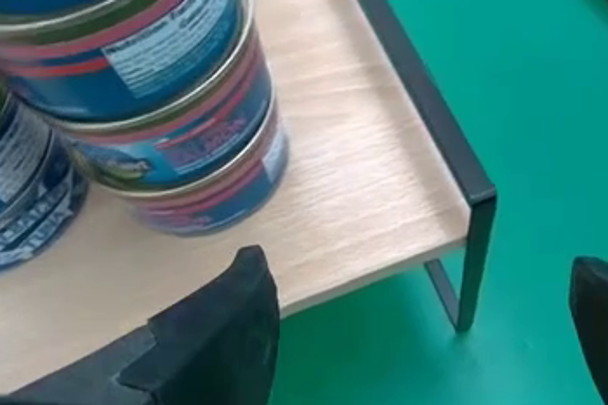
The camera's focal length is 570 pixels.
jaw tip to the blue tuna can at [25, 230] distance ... 200 millimetres
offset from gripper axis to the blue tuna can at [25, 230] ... 158 millimetres left / 45 millimetres down
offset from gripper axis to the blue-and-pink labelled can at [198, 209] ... 83 millimetres left / 35 millimetres down
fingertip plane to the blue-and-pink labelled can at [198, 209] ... 113 millimetres
